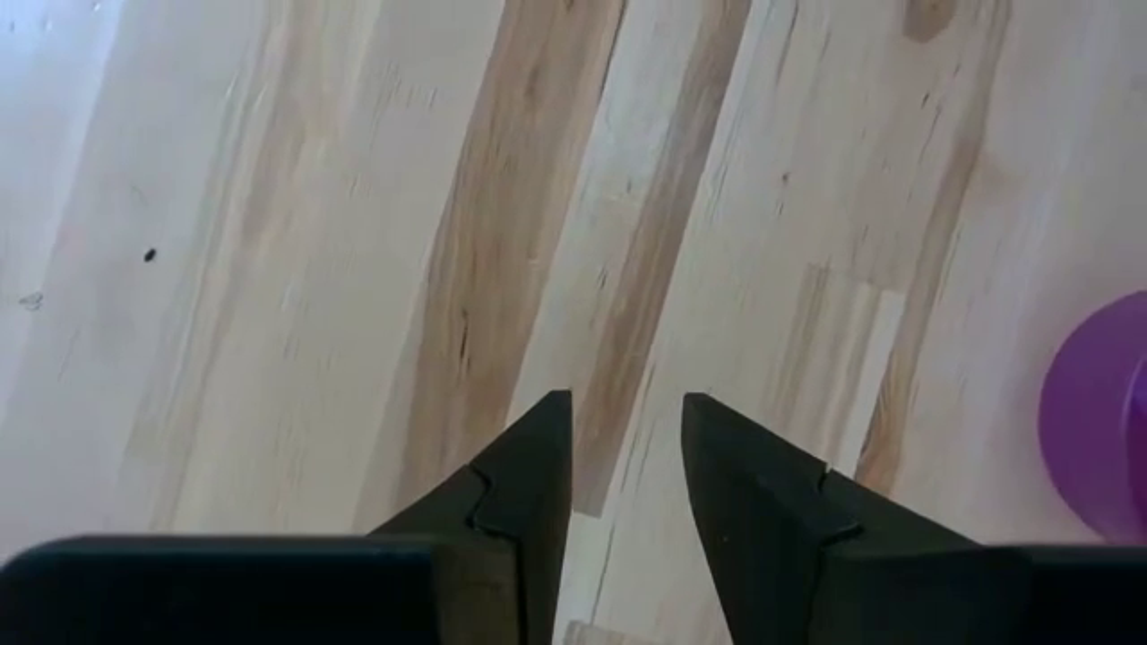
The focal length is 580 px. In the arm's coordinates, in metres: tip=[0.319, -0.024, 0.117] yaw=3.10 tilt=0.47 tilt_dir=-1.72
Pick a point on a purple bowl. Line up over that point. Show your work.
Purple bowl: pixel (1094, 402)
Going straight down, the gripper lands at: (590, 413)
Error right in the image ≈ 0.167 m
Error up in the image ≈ 0.003 m
Image right, in the arm's axes = (cos(yaw), sin(yaw)) = (cos(3.10), sin(3.10)) = (-0.999, 0.042)
Image up, in the arm's axes = (-sin(yaw), cos(yaw)) = (-0.042, -0.999)
Move = error right × image right + error up × image up = 0.167 × (-0.999, 0.042) + 0.003 × (-0.042, -0.999) = (-0.167, 0.004) m
Goal = tip + move = (0.319, -0.024) + (-0.167, 0.004) = (0.152, -0.020) m
Length of the move = √((-0.167)² + 0.004²) = 0.167 m
Lined up already (within 0.02 m)? 0.167 ≥ 0.02, so no
